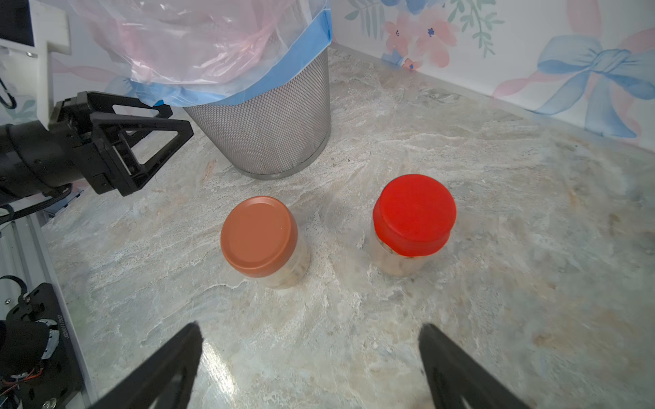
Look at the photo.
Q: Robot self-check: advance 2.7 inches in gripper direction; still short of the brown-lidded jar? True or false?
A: True
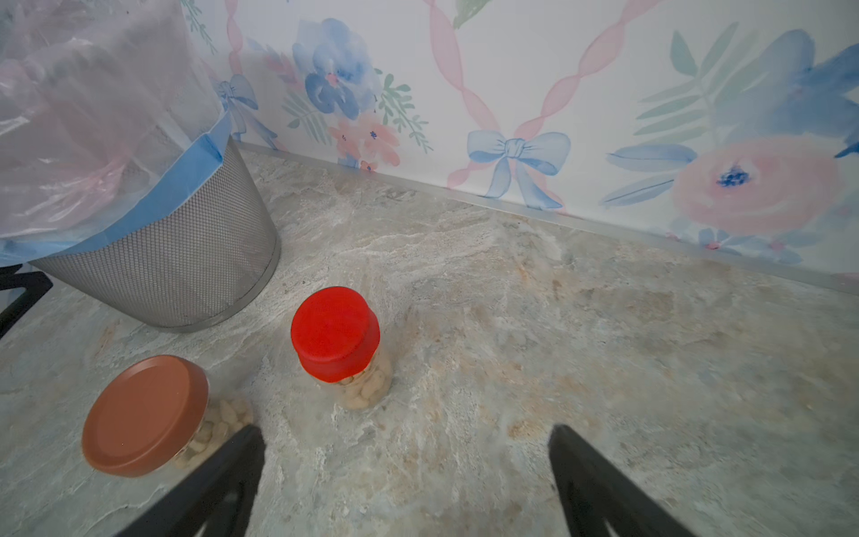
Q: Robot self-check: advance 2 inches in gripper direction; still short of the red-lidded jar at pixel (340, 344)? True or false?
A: True
